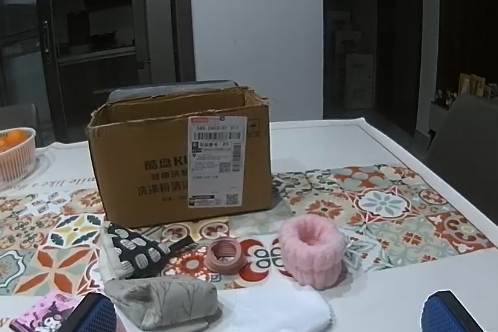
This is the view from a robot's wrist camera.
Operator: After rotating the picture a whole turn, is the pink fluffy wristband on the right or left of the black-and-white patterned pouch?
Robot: Right.
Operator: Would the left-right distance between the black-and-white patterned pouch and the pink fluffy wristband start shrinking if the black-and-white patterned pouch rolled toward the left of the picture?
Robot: No.
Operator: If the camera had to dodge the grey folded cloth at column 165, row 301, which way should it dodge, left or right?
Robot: Right.
